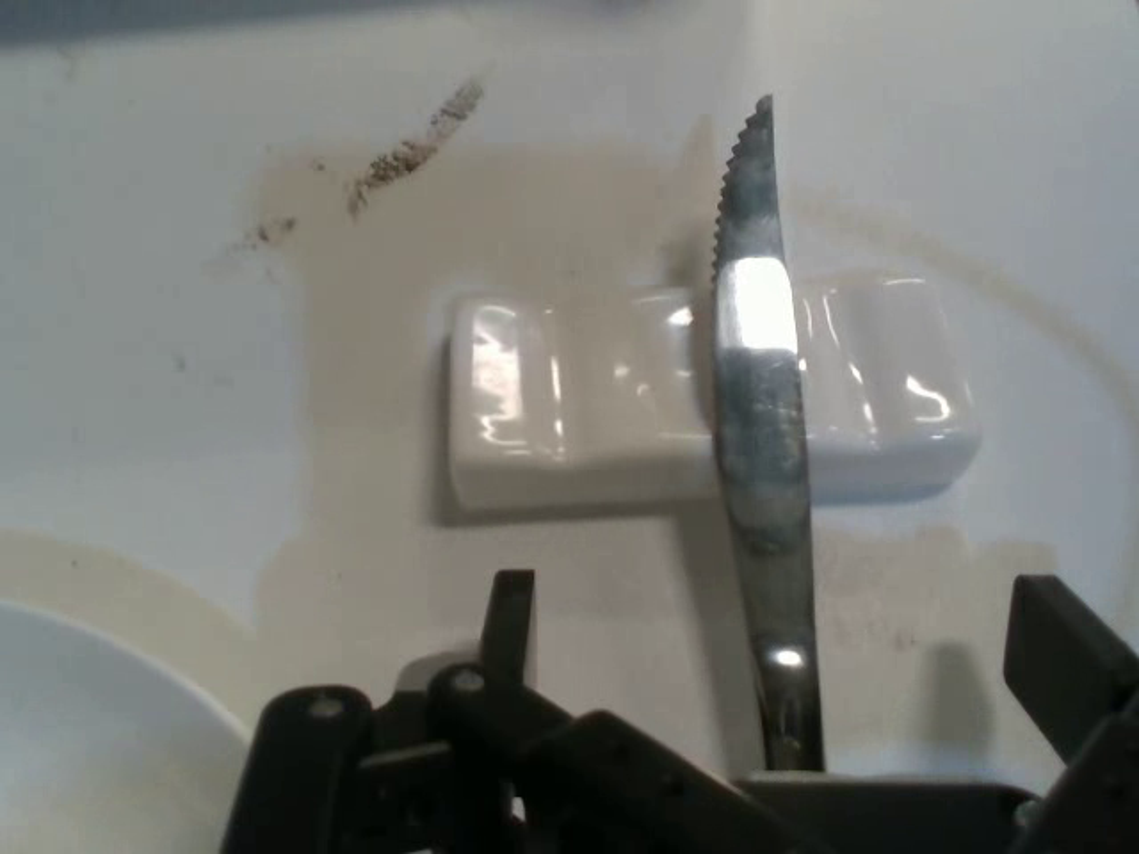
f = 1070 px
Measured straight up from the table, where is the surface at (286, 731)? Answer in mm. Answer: 90 mm.
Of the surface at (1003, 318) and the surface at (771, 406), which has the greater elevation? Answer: The surface at (771, 406).
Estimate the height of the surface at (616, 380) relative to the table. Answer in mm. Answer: 17 mm.
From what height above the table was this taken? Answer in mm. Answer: 212 mm.
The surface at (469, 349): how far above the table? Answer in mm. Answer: 16 mm.
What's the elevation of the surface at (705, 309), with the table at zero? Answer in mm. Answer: 18 mm.
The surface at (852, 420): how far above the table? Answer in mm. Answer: 18 mm.
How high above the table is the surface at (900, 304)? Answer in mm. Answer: 15 mm.
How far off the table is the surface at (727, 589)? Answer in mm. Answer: 0 mm.
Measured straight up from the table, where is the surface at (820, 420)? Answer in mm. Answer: 18 mm.
